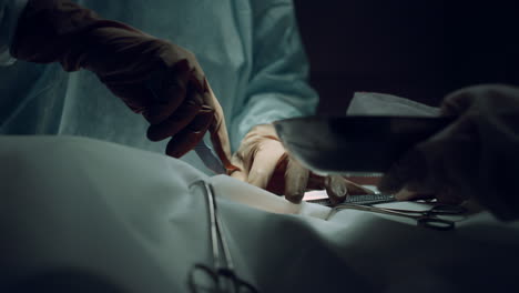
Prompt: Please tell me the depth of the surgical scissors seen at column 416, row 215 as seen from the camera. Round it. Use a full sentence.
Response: Along the camera's viewing axis, the surgical scissors seen at column 416, row 215 are 50 cm out.

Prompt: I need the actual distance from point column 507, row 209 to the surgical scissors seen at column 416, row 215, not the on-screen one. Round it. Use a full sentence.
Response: The segment joining point column 507, row 209 and the surgical scissors seen at column 416, row 215 has a length of 14 cm.

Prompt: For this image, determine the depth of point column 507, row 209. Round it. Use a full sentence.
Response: The depth at point column 507, row 209 is 37 cm.

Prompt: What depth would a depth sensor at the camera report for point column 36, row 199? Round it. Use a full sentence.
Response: The z-distance from the camera to point column 36, row 199 is 34 cm.

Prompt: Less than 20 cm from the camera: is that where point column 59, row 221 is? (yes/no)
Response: no

